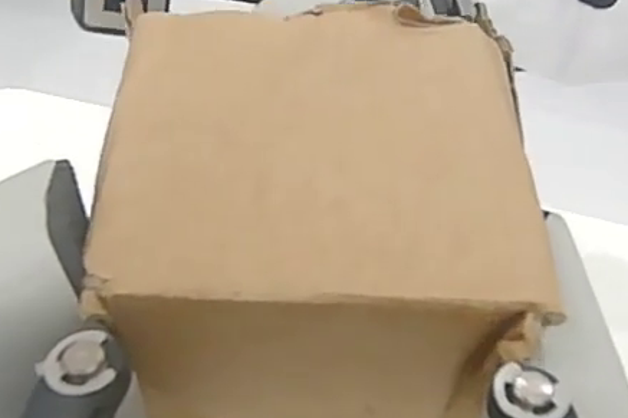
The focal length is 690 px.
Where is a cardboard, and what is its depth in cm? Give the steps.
Location: (319, 256)
Edges: (86, 268), (558, 282)
Span in the image = √((558 − 86)² + (282 − 268)²) = 472 px
Real span ≈ 6.7 cm
Distance from the camera = focal length × real span / span in the image = 690 × 6.7 / 472 = 9.8 cm
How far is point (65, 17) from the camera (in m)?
2.09
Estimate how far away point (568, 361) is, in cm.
10.2
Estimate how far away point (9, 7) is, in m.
2.09
